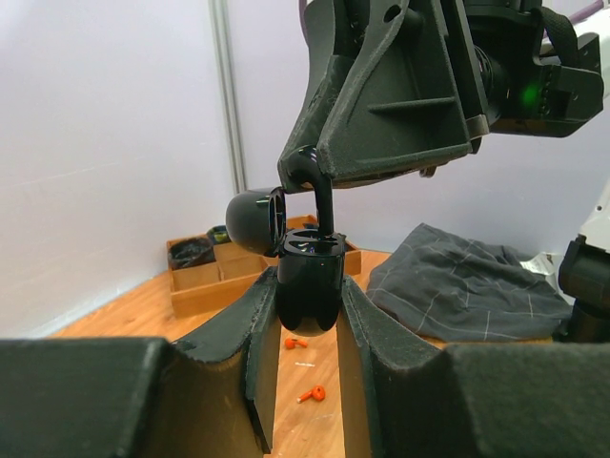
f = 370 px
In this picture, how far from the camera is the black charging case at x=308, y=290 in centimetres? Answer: The camera's distance to the black charging case at x=308, y=290 comes out to 11.1 centimeters.
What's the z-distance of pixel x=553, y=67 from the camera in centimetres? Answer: From the viewpoint of this photo, pixel x=553, y=67 is 23.5 centimeters away.
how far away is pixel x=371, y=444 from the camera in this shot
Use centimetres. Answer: Pixel x=371, y=444 has a depth from the camera of 6.4 centimeters.
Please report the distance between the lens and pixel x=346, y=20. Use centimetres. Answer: Measured from the camera, pixel x=346, y=20 is 18.2 centimeters away.
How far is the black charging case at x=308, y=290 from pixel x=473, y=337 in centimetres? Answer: Pixel x=473, y=337 lies at a distance from the black charging case at x=308, y=290 of about 47.8 centimeters.
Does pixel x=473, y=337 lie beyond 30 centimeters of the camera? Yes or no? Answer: yes
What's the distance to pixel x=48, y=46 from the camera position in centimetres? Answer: The z-distance from the camera to pixel x=48, y=46 is 57.7 centimeters.
